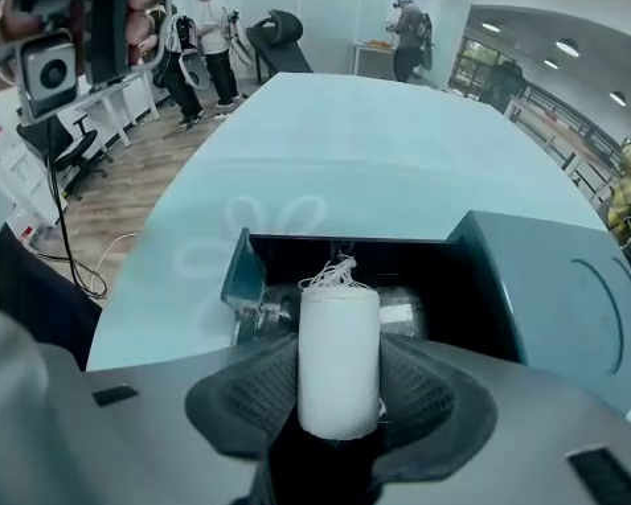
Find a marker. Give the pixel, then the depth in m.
I can't spot any marker.
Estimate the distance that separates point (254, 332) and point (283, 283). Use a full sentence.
Taking depth into account, point (254, 332) and point (283, 283) are 0.044 m apart.
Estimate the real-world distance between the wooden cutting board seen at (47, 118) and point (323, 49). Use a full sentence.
I'd need a view that shows the wooden cutting board, and this one doesn't.
